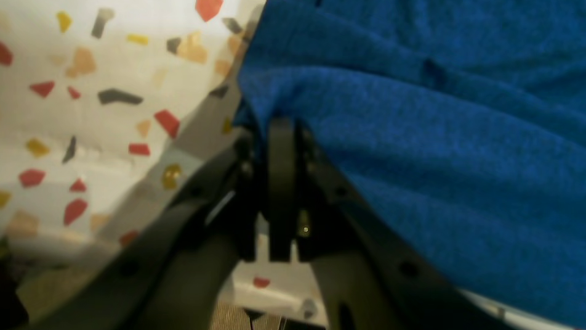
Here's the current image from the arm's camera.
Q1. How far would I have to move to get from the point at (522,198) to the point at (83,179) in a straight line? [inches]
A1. In the real scene, the point at (522,198) and the point at (83,179) are separated by 8.3 inches, point to point.

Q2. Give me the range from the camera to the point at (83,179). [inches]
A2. The picture puts the point at (83,179) at a depth of 5.9 inches.

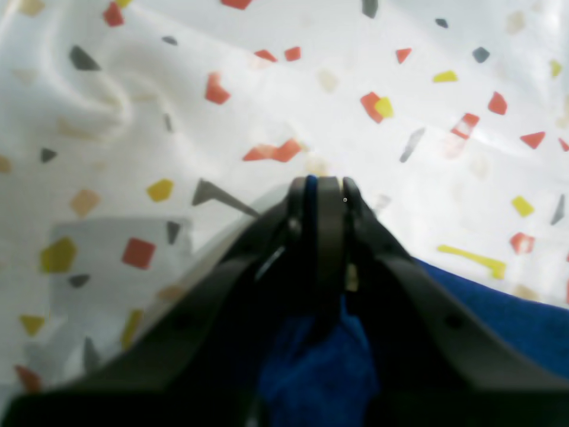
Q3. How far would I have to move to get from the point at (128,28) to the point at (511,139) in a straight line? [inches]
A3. In the real scene, the point at (128,28) and the point at (511,139) are separated by 5.9 inches, point to point.

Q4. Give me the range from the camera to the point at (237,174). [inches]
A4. The picture puts the point at (237,174) at a depth of 4.9 inches.

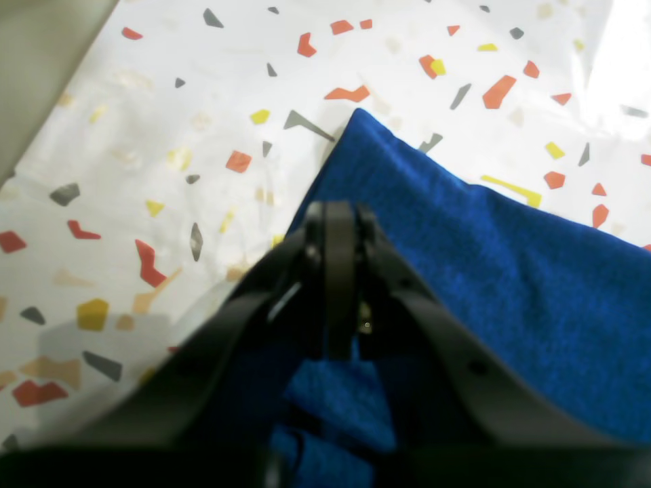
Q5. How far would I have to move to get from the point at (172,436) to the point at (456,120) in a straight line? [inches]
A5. In the real scene, the point at (172,436) and the point at (456,120) are separated by 6.6 inches, point to point.

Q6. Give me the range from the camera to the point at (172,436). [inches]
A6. The picture puts the point at (172,436) at a depth of 2.0 inches.

